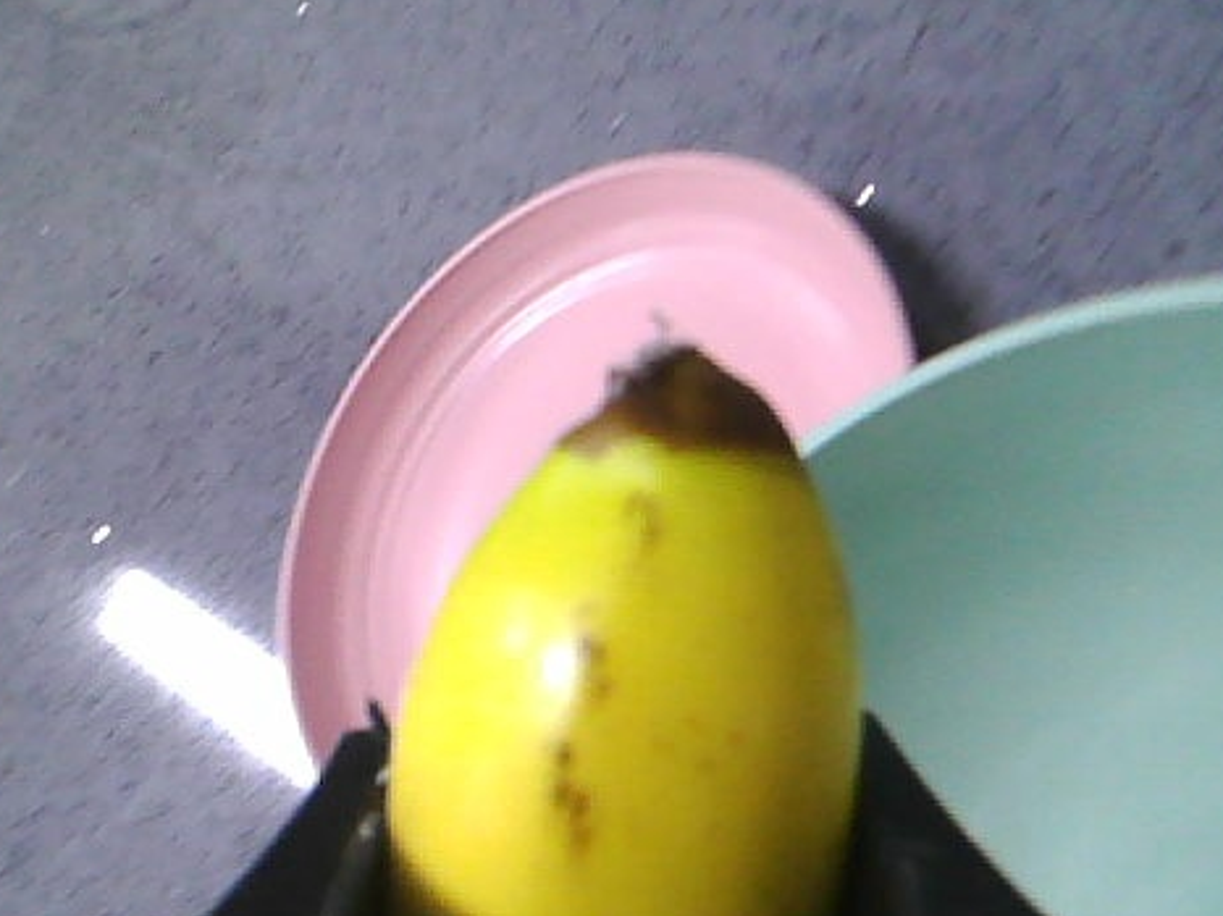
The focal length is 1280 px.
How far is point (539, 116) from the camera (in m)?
0.447
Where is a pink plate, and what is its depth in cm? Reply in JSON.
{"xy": [720, 253], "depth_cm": 35.6}
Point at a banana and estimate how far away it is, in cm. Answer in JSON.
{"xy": [620, 791], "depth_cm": 8.0}
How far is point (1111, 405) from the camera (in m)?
0.203
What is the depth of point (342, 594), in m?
0.398
